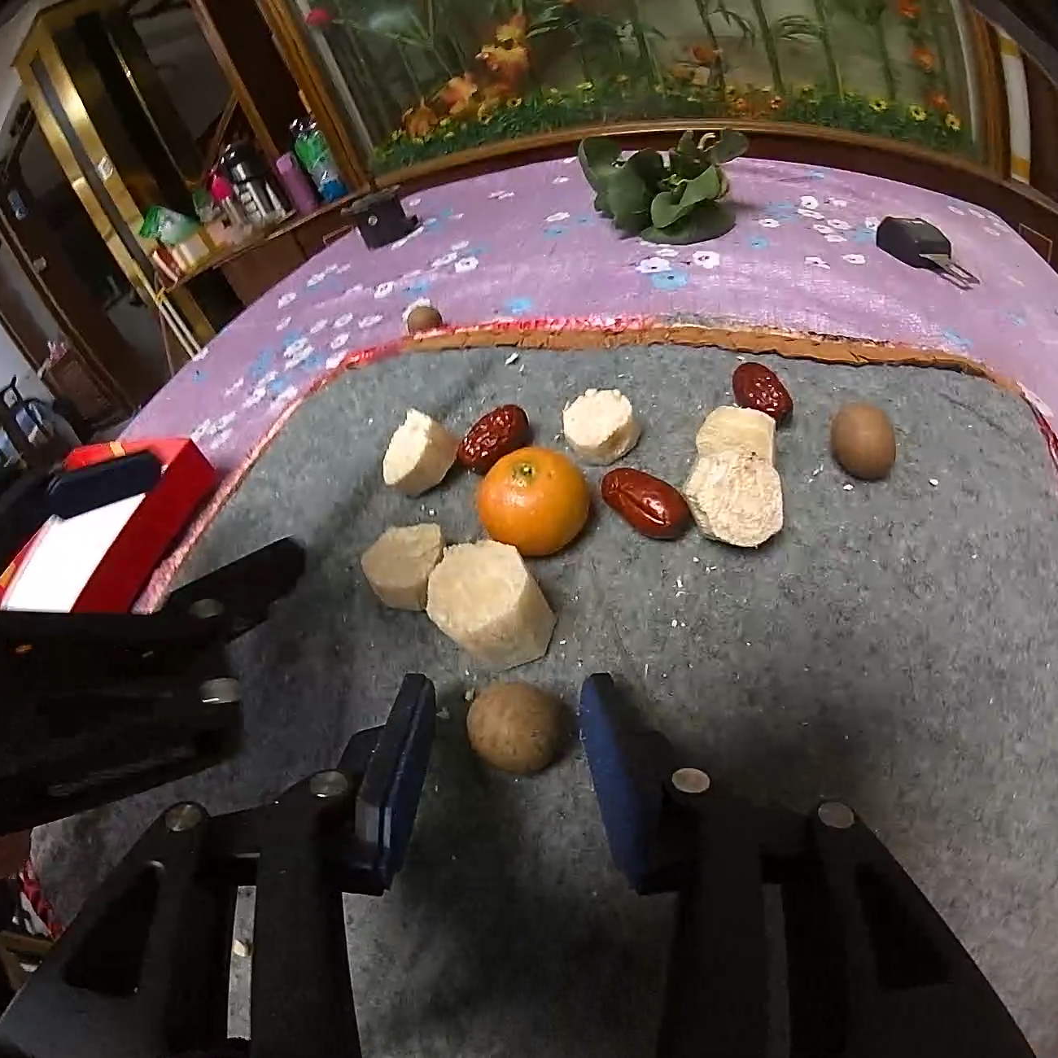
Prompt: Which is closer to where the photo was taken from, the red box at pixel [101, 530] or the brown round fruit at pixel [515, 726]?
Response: That's the brown round fruit.

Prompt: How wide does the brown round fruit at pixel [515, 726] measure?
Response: 2.5 cm

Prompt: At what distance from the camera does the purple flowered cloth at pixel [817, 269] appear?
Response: Close to 22.6 cm.

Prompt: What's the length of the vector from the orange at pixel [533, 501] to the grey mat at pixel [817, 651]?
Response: ~9.0 cm

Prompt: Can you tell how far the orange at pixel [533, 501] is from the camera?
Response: Around 14.2 cm.

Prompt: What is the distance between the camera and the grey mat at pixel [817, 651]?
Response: Estimated at 11.4 cm.

